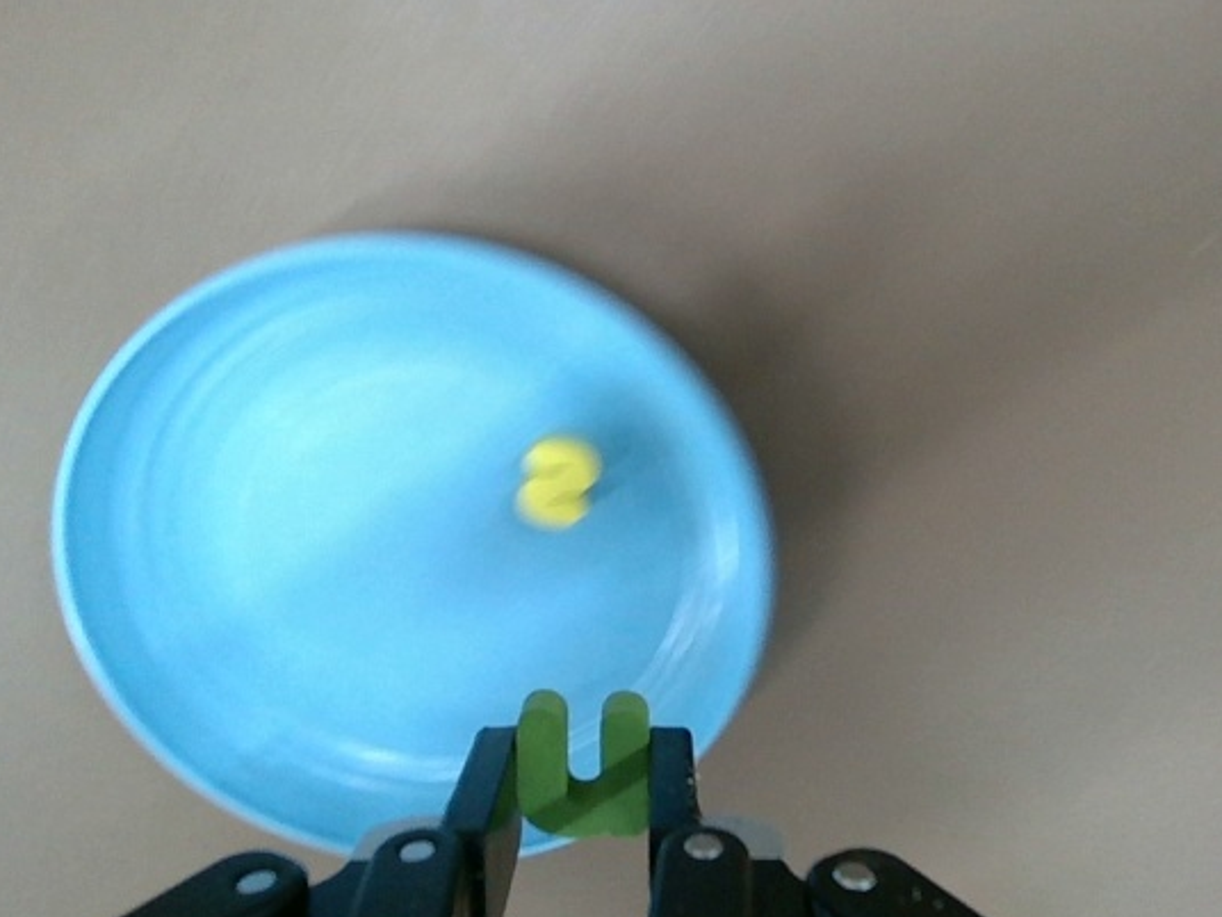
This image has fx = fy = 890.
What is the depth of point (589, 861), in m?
0.315
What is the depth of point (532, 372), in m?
0.244
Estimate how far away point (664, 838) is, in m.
0.123
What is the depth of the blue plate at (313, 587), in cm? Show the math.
Physical size ~ 19.5 cm
Opposite edges: (66, 620), (735, 430)
Size in the image = sqrt((735 - 66)**2 + (620 - 430)**2) = 695 px
Depth = focal length * physical size / size in the image = 890 * 19.5 / 695 = 25.0 cm
